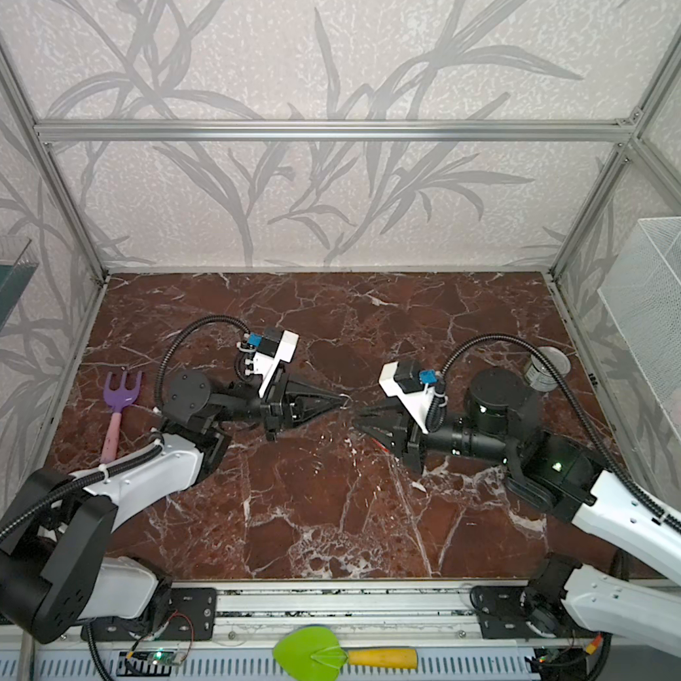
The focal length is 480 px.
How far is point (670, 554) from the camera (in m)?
0.45
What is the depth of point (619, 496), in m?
0.49
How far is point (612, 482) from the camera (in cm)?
50.2
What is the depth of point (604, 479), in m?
0.51
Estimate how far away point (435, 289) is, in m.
1.20
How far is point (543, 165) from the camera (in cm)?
106.2
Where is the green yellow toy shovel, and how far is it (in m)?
(314, 655), 0.701 m
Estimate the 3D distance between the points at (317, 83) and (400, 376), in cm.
62.9
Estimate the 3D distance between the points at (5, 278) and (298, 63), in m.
0.62
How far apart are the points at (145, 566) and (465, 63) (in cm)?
98.4
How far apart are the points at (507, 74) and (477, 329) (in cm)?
54.2
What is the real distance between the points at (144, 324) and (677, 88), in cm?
117.5
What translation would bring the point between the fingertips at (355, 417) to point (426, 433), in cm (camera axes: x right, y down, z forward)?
8.0, 0.3, -7.6
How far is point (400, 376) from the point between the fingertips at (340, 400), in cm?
12.4
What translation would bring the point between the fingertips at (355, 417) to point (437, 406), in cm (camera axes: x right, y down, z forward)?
8.7, -3.3, -9.6
